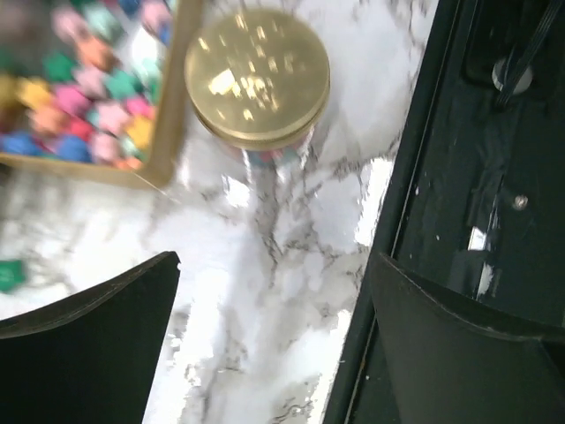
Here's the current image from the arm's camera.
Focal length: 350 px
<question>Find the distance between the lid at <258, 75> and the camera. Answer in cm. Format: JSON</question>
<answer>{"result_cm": 19.4}</answer>
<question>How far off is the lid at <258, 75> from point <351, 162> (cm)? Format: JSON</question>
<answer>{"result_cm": 9.9}</answer>
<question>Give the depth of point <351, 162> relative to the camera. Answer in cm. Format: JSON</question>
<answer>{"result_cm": 25.8}</answer>
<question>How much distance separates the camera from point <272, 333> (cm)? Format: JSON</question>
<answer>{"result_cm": 24.0}</answer>
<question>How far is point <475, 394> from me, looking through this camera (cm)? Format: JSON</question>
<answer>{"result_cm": 6.5}</answer>
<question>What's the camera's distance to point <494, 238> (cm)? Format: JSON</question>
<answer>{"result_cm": 25.0}</answer>
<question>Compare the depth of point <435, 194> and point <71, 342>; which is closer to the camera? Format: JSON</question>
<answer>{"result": "point <71, 342>"}</answer>
